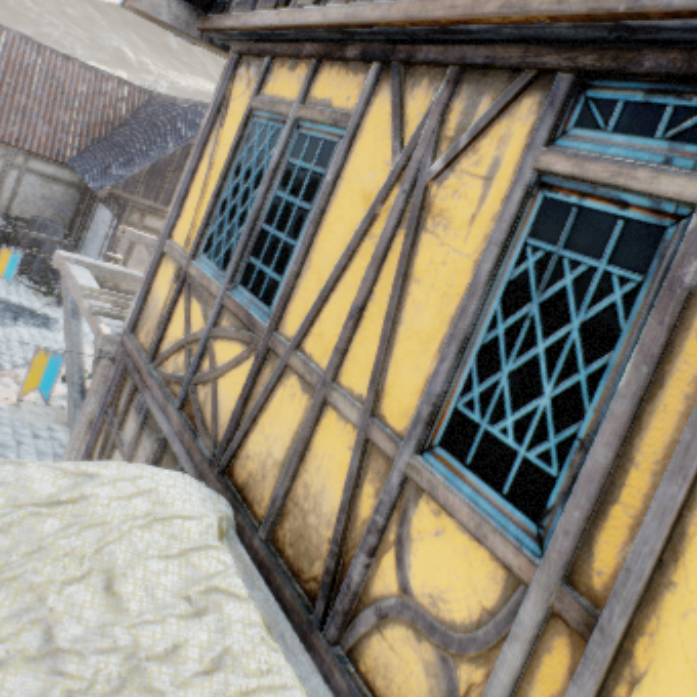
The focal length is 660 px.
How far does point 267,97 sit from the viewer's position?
191 inches

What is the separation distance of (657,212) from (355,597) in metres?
2.07

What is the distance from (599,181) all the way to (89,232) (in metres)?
18.0

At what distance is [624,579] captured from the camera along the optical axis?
7.18ft

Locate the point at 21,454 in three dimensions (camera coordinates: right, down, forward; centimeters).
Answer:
(-459, 140, 943)

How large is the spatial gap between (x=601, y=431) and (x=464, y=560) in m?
0.78

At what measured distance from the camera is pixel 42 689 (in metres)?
2.29

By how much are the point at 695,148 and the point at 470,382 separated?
1.24 m

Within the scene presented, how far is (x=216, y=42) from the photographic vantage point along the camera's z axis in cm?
574

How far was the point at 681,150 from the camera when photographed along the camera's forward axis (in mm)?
2251

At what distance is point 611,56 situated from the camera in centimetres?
247

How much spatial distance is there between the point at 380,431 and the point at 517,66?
1.80m

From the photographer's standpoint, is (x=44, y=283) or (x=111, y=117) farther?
(x=111, y=117)

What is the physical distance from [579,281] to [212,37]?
468 centimetres

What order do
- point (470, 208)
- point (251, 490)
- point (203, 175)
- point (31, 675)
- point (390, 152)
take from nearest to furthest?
point (31, 675) → point (470, 208) → point (390, 152) → point (251, 490) → point (203, 175)

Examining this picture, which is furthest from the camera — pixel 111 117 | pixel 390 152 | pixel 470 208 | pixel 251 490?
pixel 111 117

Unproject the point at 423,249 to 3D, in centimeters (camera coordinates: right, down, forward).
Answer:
(36, -51, 319)

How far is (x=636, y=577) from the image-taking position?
7.08 feet

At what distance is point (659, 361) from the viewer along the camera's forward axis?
2.21 m

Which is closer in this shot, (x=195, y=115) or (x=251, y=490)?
(x=251, y=490)

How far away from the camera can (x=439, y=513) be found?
9.33 feet

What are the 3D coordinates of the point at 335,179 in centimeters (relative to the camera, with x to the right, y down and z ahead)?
(-8, -104, 387)

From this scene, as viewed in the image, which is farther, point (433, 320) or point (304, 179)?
point (304, 179)
